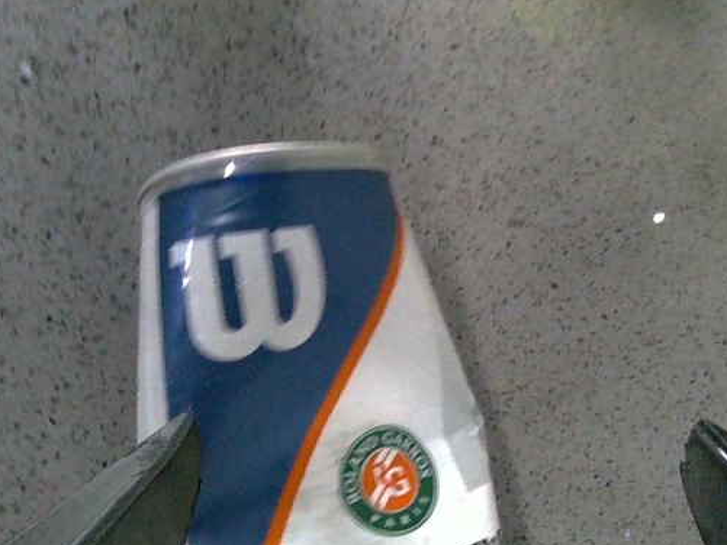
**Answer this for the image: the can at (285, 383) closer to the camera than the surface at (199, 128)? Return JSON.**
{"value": true}

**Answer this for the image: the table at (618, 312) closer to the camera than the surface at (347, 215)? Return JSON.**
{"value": false}

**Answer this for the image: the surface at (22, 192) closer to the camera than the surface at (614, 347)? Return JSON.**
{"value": true}

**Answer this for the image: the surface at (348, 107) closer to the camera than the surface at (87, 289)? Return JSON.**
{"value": false}

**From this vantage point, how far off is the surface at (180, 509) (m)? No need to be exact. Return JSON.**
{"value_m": 0.09}

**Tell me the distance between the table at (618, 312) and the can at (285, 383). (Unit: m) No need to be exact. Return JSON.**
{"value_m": 0.16}

